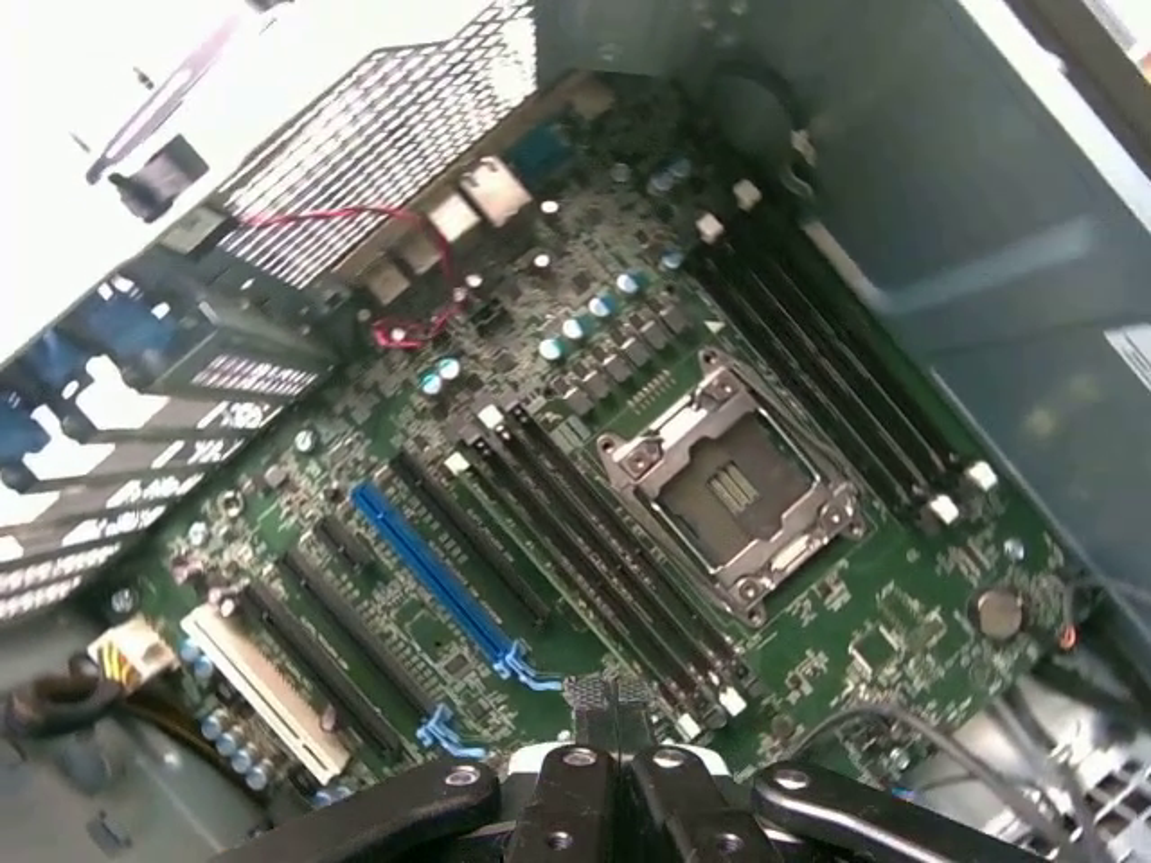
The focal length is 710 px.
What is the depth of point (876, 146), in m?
0.22
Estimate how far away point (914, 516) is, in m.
0.29
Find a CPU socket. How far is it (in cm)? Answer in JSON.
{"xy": [741, 484], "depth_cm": 29.6}
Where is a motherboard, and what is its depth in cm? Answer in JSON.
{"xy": [657, 466], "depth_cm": 28.7}
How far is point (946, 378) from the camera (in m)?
0.28
